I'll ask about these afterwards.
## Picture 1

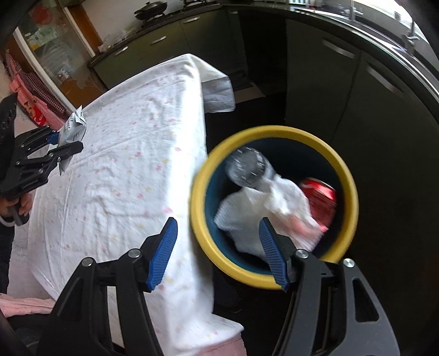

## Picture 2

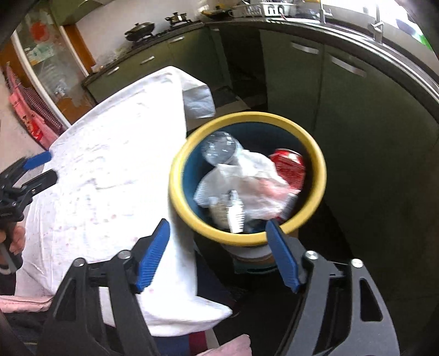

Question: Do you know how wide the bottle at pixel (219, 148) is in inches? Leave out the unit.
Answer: 2.4

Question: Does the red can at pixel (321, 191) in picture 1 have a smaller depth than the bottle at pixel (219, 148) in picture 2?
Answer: yes

